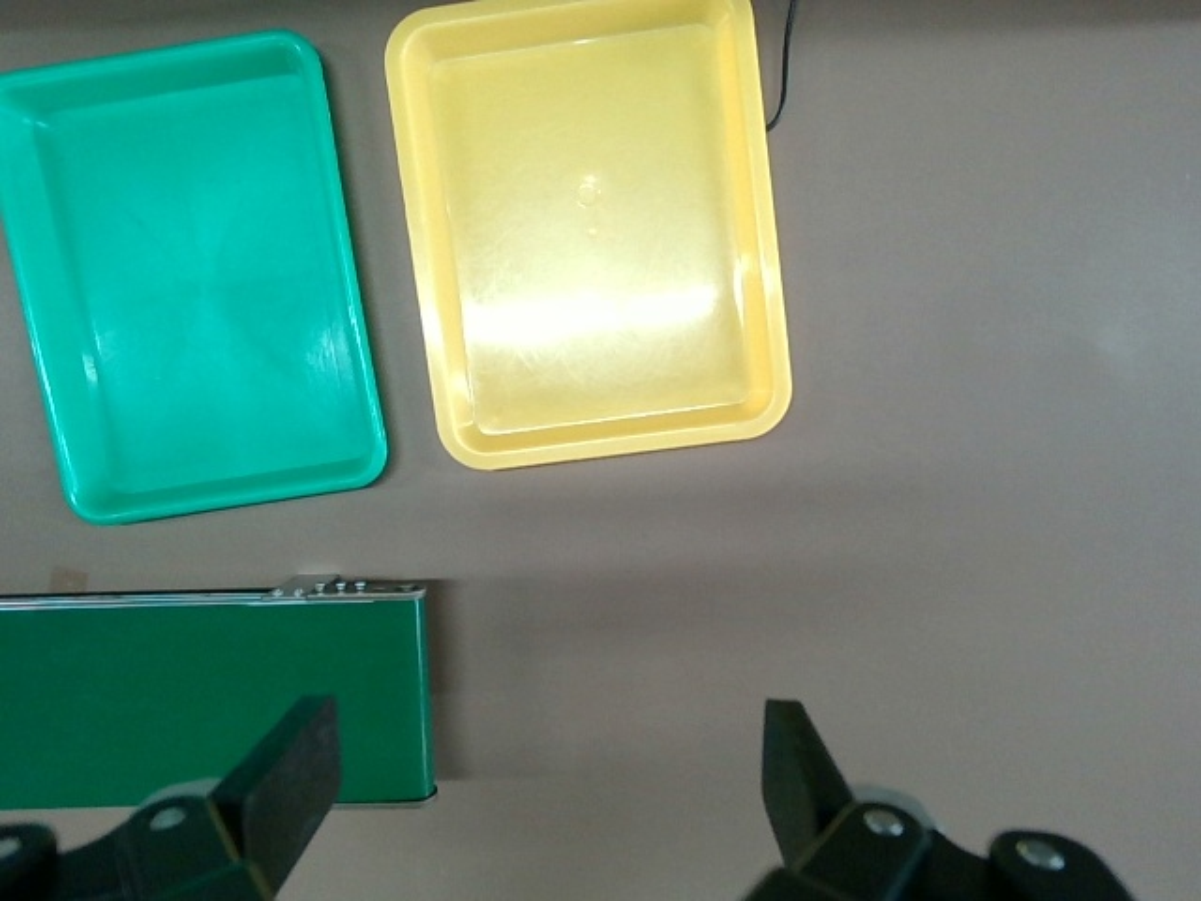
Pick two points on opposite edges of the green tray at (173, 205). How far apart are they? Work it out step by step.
Real size ≈ 33.7 cm
Opposite edges: (146, 51), (224, 506)
Apparent size = √((224 − 146)² + (506 − 51)²) = 462 px
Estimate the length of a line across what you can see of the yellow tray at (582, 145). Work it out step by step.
Real size ≈ 26.3 cm
Opposite edges: (411, 243), (770, 201)
Apparent size = √((770 − 411)² + (243 − 201)²) = 361 px
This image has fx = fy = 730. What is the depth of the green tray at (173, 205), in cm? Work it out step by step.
Distance from the camera = focal length × real size ÷ apparent size = 730 × 33.7 ÷ 462 = 53.2 cm
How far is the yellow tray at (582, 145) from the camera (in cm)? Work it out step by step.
Distance from the camera = focal length × real size ÷ apparent size = 730 × 26.3 ÷ 361 = 53.2 cm
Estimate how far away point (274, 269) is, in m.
0.554
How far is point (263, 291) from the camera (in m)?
0.556
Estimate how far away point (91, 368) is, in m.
0.562
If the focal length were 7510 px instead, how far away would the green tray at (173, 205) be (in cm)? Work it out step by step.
Distance from the camera = focal length × real size ÷ apparent size = 7510 × 33.7 ÷ 462 = 547.8 cm
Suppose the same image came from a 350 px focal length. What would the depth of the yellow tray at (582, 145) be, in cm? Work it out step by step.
Distance from the camera = focal length × real size ÷ apparent size = 350 × 26.3 ÷ 361 = 25.5 cm
